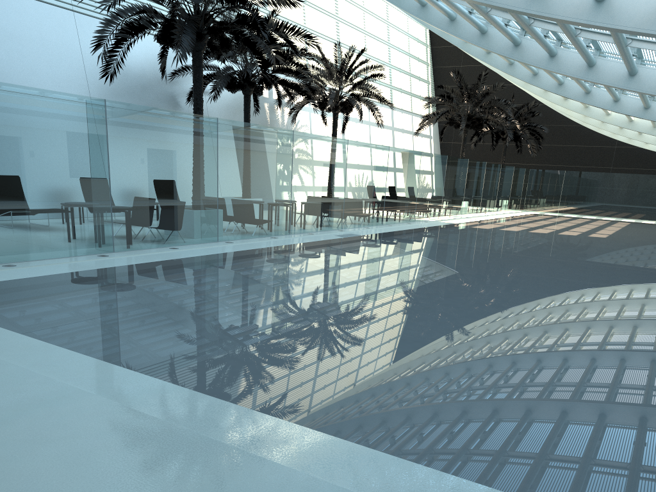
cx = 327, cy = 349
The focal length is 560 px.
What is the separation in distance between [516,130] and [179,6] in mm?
26144

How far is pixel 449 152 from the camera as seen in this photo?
40.0 meters

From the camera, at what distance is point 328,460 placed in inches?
134

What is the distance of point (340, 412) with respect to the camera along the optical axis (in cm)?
416

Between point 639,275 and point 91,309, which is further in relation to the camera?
point 639,275

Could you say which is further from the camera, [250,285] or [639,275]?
[639,275]

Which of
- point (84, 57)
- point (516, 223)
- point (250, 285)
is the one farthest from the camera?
point (516, 223)

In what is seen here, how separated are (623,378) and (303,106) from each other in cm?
2171

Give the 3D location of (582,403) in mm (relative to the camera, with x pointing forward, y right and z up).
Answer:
(4621, 2107, -441)

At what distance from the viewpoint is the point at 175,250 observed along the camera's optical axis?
36.8 feet

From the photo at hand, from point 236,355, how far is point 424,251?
30.6ft

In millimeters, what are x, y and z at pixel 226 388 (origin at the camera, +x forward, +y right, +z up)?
(4482, -815, -310)

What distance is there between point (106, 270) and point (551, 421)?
7354 millimetres

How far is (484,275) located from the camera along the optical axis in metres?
10.6

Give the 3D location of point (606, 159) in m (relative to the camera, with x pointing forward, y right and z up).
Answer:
(35.02, 17.50, 11.96)

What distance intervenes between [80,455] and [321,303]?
472 cm

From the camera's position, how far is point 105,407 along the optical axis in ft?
12.8

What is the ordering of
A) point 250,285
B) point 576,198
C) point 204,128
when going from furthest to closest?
point 576,198, point 204,128, point 250,285

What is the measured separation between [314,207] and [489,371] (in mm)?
11575

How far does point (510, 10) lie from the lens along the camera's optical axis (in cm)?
869

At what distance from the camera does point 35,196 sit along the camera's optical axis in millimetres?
8971

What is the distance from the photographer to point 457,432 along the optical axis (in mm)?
3943

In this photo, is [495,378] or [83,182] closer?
[495,378]
